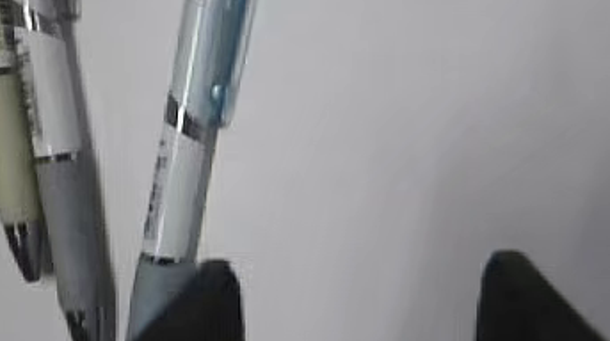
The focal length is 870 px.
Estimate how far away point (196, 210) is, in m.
0.219
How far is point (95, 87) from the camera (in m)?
0.219
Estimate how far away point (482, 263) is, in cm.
21.5
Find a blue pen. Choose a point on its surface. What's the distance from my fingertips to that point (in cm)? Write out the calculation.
Where the fingertips would meet: at (362, 328), depth ≈ 12.1 cm
Blue pen: at (205, 89), depth ≈ 21.3 cm
Forward = object depth - fingertip depth = 21.3 - 12.1 = 9.2 cm
Right of the fingertips ≈ -3.9 cm
Down from the fingertips ≈ -3.9 cm
Total distance = √(forward² + right² + down²) = √(9.2² + (-3.9)² + (-3.9)²) = 10.7 cm
